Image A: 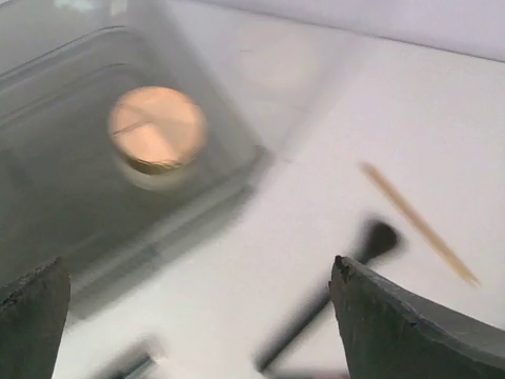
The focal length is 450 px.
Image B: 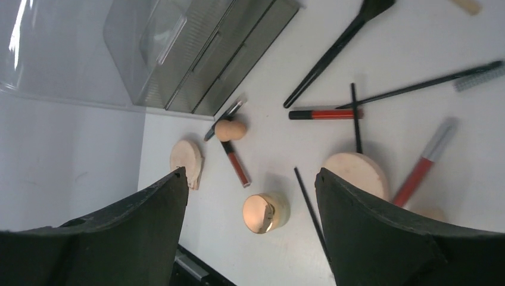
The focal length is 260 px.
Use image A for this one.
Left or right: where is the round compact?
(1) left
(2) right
1
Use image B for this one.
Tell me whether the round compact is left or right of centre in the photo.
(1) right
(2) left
1
